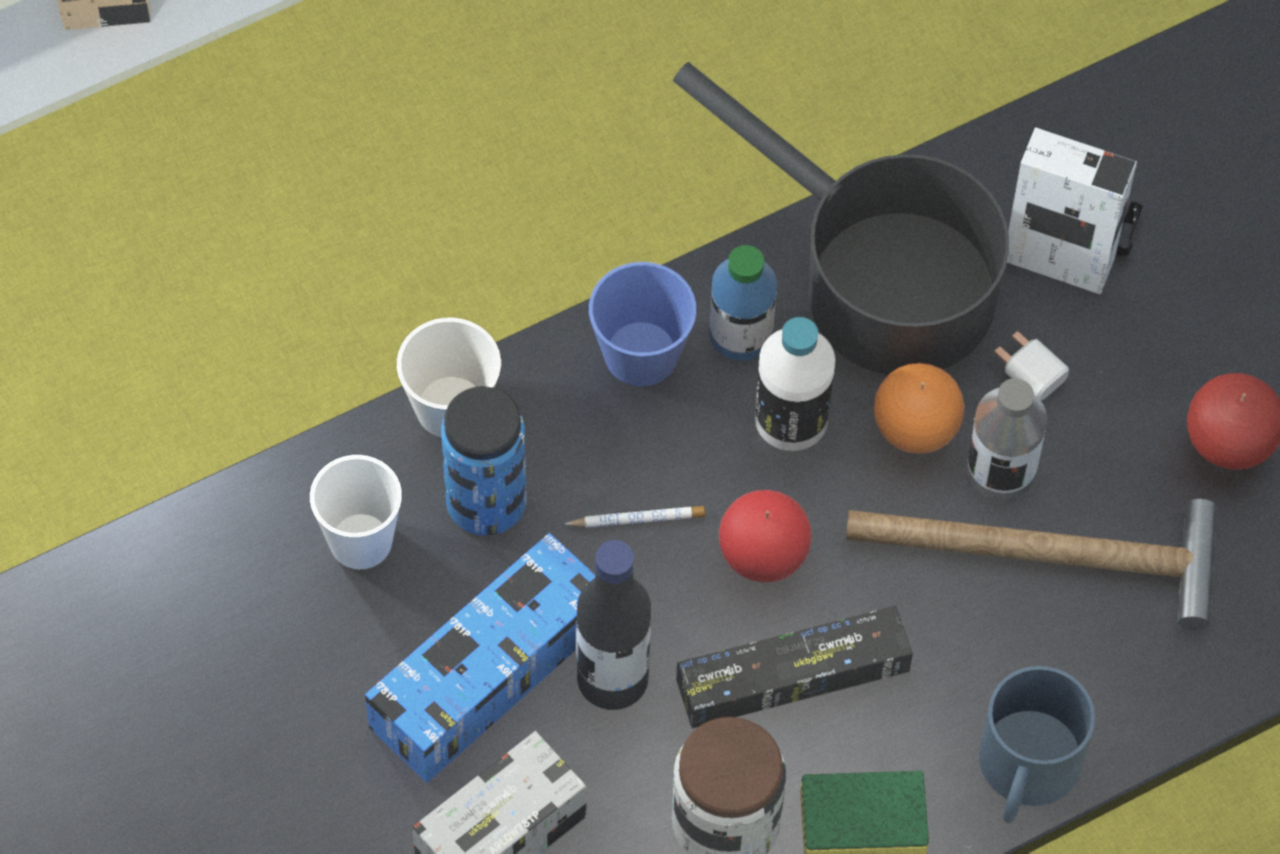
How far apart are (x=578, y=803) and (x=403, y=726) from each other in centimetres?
15.5

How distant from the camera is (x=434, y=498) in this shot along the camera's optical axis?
3.464 metres

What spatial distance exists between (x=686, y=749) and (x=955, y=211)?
0.606m

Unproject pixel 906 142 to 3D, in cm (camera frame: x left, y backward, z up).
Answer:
(-29.8, -455.4, 31.9)

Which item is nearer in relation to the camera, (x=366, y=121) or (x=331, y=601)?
(x=331, y=601)

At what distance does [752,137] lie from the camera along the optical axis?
351.1 centimetres

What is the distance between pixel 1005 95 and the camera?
4.584m

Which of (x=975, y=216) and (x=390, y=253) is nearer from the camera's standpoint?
(x=975, y=216)

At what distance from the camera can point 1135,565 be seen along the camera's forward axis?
11.224 feet

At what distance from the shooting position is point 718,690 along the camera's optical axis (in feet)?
10.969

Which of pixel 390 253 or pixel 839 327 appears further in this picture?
pixel 390 253

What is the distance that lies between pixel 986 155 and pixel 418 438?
0.576m

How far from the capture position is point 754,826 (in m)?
3.234

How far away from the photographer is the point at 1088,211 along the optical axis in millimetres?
3455

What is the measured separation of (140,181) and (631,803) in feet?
4.679

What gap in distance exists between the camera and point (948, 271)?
356.8cm

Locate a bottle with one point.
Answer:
(1006, 441)

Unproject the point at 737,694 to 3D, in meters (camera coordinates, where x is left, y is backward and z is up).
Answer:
(-0.080, -3.342, -0.220)
